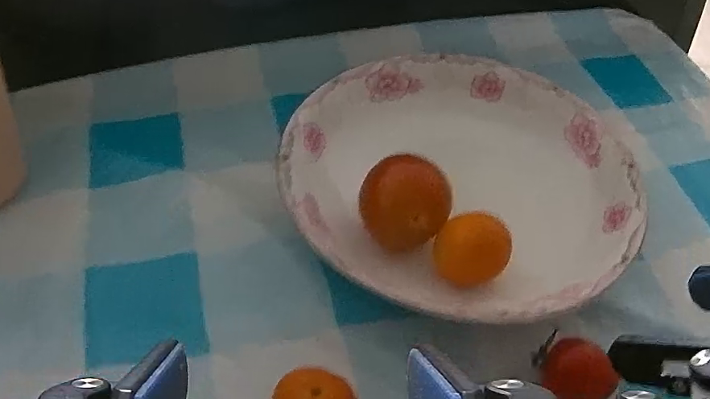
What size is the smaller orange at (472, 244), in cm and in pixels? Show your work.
Physical size ≈ 3.2 cm
Edge pixels: (472, 211), (472, 289)
Size in pixels = 289 - 211 = 78 px
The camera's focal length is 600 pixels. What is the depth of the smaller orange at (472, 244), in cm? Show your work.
Depth = focal length × physical size / size in pixels = 600 × 3.2 / 78 = 24.6 cm
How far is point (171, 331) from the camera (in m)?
0.25
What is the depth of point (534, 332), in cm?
24.3
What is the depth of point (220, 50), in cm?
38.0
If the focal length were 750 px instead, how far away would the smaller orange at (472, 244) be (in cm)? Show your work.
Depth = focal length × physical size / size in pixels = 750 × 3.2 / 78 = 30.8 cm
